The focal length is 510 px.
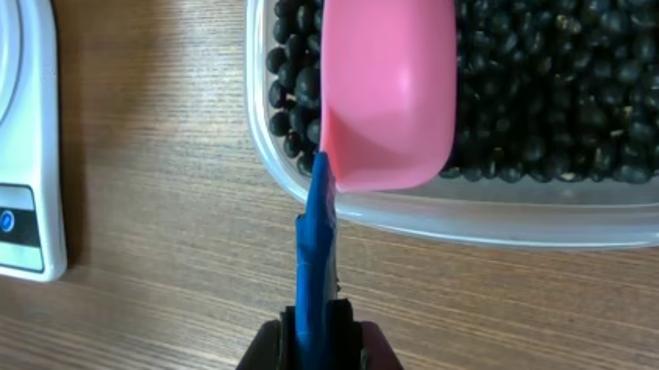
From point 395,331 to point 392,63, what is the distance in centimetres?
14.9

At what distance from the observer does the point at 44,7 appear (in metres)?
0.289

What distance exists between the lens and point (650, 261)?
198 millimetres

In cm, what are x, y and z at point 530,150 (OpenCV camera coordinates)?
(7.1, -1.2, 17.8)

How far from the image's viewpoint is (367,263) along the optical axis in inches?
9.57

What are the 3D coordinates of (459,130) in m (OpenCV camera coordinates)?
(0.048, -0.020, 0.188)

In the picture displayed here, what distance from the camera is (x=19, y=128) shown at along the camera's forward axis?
0.960 ft

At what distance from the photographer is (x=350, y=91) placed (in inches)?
5.25

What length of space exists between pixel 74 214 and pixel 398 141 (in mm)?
255

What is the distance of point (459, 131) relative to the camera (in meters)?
0.188

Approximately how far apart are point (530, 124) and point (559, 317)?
0.086 meters

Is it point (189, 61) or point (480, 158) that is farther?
point (189, 61)

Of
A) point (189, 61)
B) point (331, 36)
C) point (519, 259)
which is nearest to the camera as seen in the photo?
point (331, 36)

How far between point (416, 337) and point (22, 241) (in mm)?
241

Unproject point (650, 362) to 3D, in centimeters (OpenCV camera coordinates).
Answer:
(12.6, 7.0, 20.2)

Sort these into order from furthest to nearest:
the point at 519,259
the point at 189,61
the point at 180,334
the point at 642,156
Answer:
the point at 180,334 > the point at 189,61 > the point at 519,259 > the point at 642,156

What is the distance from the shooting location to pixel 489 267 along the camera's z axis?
0.222 meters

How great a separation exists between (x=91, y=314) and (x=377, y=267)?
0.193 m

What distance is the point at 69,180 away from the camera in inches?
12.35

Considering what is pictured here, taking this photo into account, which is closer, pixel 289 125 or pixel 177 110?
pixel 289 125

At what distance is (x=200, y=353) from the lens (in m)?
0.288

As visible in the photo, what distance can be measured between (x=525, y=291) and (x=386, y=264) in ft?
0.201

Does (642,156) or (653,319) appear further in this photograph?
(653,319)
